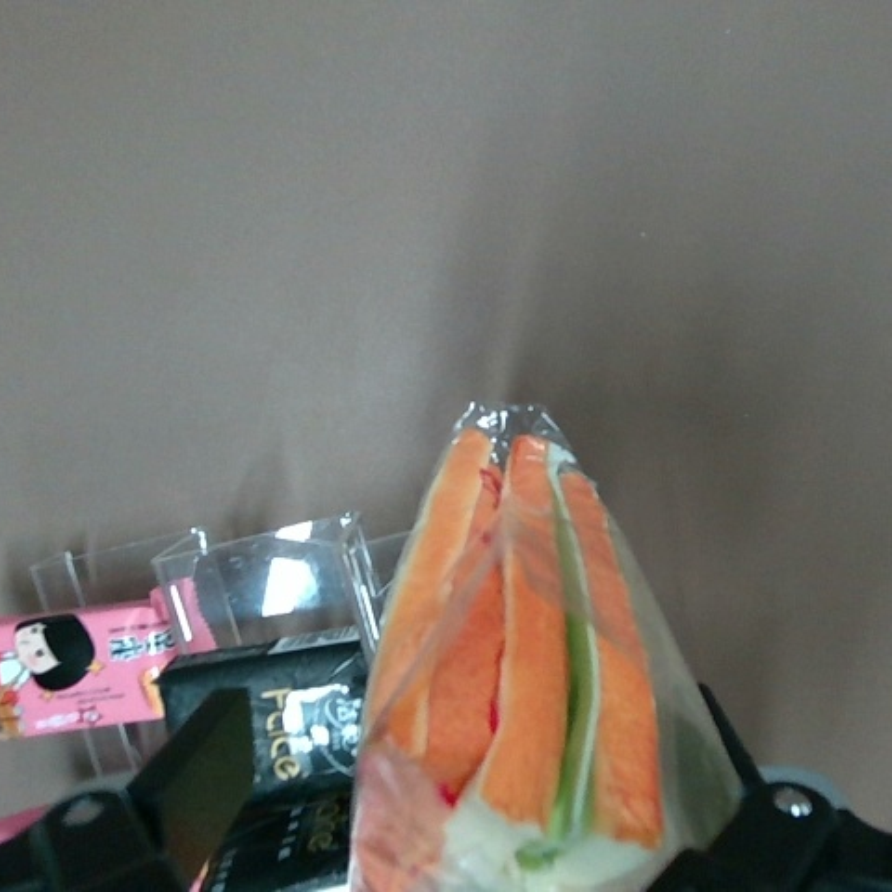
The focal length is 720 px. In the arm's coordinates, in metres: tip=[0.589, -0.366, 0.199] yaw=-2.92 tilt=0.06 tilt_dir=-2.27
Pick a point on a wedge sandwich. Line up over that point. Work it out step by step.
Wedge sandwich: at (515, 651)
Spot straight below the gripper: (468, 692)
Offset right in the picture ≈ 0.010 m
Offset up in the picture ≈ 0.018 m
Picture right, in the arm's axes = (cos(yaw), sin(yaw)) = (cos(-2.92), sin(-2.92)) = (-0.976, -0.220)
Picture up, in the arm's axes = (-sin(yaw), cos(yaw)) = (0.220, -0.976)
Move = offset right × picture right + offset up × picture up = 0.010 × (-0.976, -0.220) + 0.018 × (0.220, -0.976) = (-0.006, -0.020) m
New position = tip + move = (0.589, -0.366) + (-0.006, -0.020) = (0.583, -0.386) m
Length of the move = √((-0.006)² + (-0.020)²) = 0.021 m
Already lined up (within 0.02 m)? 0.021 ≥ 0.02, so no
